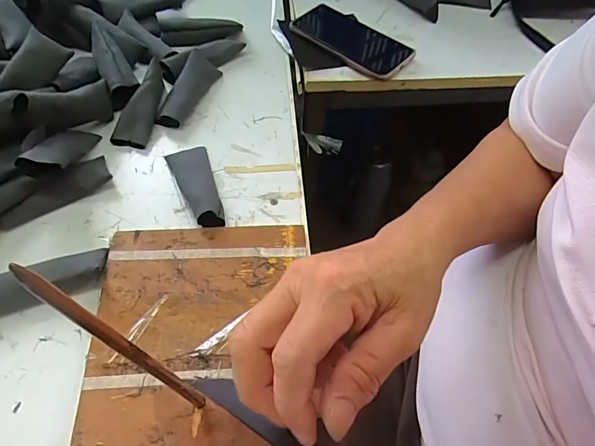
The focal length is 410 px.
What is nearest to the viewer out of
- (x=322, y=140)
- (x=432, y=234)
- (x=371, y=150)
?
(x=432, y=234)

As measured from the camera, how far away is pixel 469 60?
0.55 m

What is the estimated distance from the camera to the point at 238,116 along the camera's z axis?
1.602ft

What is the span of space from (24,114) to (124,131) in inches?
3.66

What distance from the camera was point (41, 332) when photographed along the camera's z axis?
345 millimetres

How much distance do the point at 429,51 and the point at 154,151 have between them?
1.262ft

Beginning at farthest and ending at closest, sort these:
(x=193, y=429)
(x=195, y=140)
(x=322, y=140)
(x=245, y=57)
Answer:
(x=322, y=140), (x=245, y=57), (x=195, y=140), (x=193, y=429)

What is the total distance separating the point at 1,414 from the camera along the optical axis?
311 millimetres

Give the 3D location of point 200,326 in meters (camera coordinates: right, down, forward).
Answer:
(-0.080, 0.085, 0.341)

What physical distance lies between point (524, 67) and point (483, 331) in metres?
0.40

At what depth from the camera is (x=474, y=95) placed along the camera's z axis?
0.57 metres

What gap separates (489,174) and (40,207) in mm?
404

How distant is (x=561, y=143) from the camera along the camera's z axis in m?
0.28

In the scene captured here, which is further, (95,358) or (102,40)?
(102,40)

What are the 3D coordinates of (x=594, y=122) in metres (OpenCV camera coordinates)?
(0.160, -0.054, 0.222)

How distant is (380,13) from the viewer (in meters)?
0.59

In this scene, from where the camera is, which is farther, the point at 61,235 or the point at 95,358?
the point at 61,235

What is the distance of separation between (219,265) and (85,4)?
16.24 inches

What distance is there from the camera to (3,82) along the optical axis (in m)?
0.41

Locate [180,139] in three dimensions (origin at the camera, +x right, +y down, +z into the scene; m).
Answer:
(-0.133, -0.094, 0.468)

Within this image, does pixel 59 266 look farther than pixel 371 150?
No

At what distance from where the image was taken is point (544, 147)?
0.960ft

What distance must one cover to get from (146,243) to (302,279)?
0.24 m
